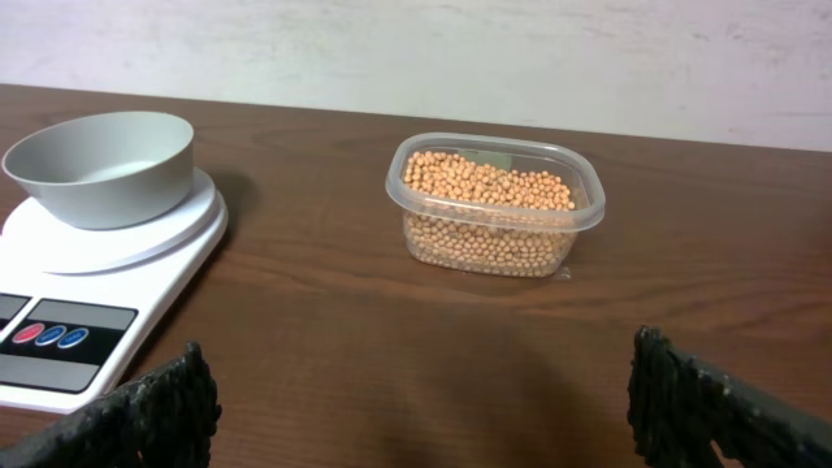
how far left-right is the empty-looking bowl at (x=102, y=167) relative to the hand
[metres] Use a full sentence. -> In the left-right direction, the empty-looking bowl at (x=102, y=167) is displaced from the claw by 0.263 m left.
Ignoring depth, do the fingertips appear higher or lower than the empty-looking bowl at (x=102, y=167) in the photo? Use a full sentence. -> In the photo, the fingertips appear lower than the empty-looking bowl at (x=102, y=167).
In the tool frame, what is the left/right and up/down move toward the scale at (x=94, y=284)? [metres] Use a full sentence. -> The in-plane displacement from the gripper axis to the scale at (x=94, y=284) amounts to 0.214 m left and 0.077 m down.
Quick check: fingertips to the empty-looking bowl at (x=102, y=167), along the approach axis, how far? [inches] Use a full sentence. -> Moving straight along its axis, the tool tip reaches the level of the empty-looking bowl at (x=102, y=167) after 10.6 in.
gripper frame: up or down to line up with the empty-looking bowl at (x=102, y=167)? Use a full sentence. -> In the tool frame, the vertical direction toward the empty-looking bowl at (x=102, y=167) is down.
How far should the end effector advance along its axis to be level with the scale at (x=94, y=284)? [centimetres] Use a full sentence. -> Along where the gripper points, the separation between its tips and the scale at (x=94, y=284) is 16.7 cm.
